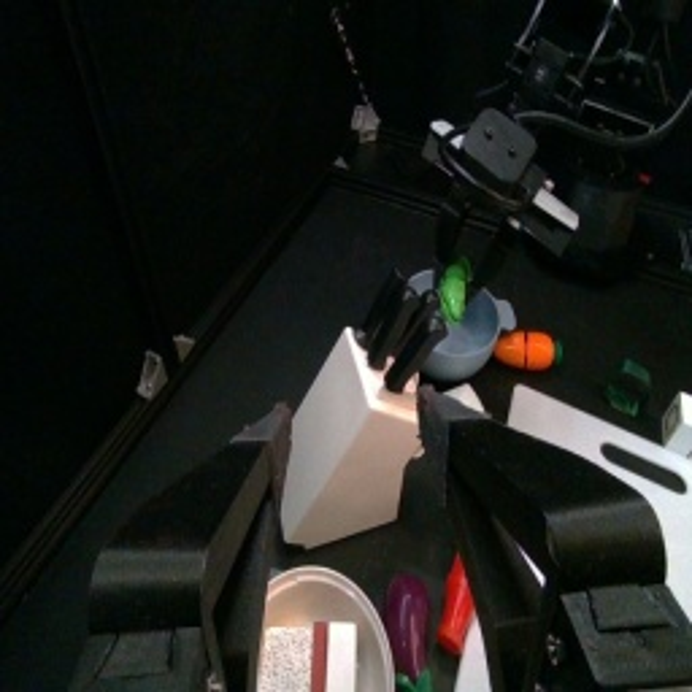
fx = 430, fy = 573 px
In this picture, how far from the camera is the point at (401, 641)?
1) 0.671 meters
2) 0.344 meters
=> 2)
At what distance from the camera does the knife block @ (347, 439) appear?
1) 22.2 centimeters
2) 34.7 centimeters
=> 2)
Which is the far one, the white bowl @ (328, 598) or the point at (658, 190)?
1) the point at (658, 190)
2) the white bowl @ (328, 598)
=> 1)
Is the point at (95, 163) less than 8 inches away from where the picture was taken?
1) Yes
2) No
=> 2)
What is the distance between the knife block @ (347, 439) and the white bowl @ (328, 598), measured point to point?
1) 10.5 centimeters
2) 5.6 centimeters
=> 1)
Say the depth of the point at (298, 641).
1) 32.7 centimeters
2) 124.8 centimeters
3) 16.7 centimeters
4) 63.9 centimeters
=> 1)
